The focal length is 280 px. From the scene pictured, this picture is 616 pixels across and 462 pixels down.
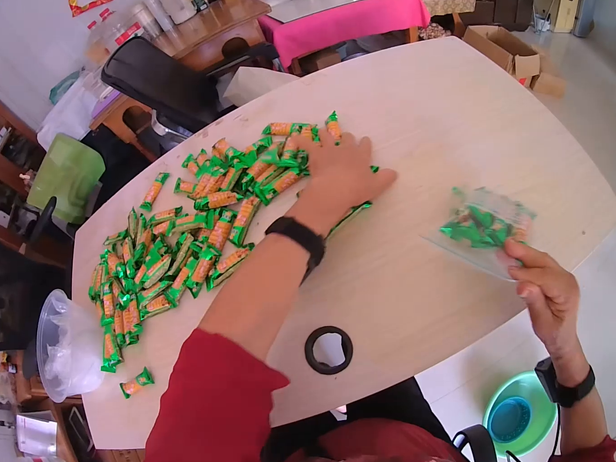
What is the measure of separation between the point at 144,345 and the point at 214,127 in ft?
1.509

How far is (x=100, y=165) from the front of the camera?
1244 mm

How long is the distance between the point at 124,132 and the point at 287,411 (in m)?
1.246

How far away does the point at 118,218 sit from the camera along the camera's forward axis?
1.812 ft

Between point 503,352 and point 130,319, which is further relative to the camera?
point 503,352

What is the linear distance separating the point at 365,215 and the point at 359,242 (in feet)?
0.128

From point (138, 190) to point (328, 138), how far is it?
0.467m

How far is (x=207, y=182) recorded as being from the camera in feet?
1.462

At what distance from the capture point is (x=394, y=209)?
14.34 inches

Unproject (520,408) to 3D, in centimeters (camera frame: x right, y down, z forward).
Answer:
(77.7, 62.9, 62.3)

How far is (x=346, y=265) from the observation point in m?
0.349

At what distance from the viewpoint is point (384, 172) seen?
378 mm

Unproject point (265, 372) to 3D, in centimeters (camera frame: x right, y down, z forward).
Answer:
(-3.7, 12.1, 21.4)

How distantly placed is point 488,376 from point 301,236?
2.971ft

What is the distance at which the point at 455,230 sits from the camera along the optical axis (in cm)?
28.7

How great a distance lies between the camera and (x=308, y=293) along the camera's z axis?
0.347 meters

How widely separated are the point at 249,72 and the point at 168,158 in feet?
1.602

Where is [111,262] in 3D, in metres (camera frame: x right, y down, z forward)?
(-0.391, 0.052, 0.446)

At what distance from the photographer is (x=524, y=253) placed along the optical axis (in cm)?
21.2
